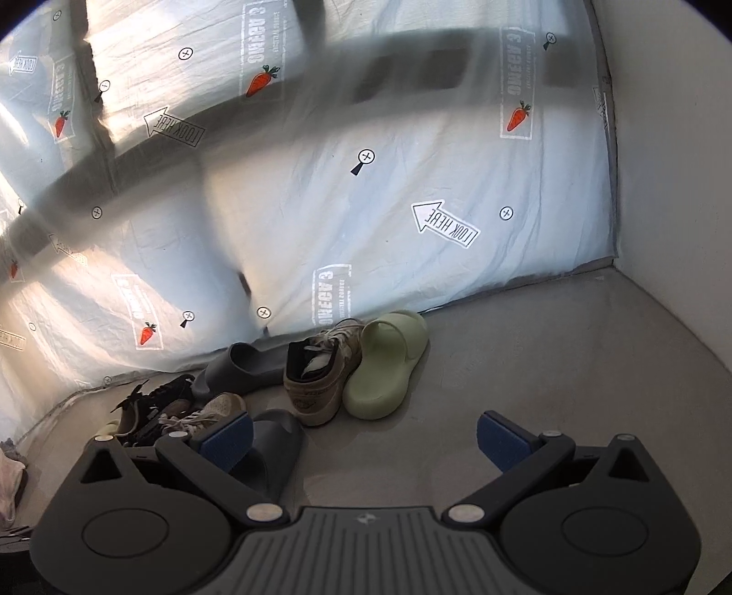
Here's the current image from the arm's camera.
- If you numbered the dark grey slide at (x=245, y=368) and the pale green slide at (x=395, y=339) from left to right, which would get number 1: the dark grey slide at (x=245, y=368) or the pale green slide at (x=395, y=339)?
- The dark grey slide.
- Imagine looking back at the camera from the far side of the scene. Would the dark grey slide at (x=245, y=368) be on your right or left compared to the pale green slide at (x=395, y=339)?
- Right.
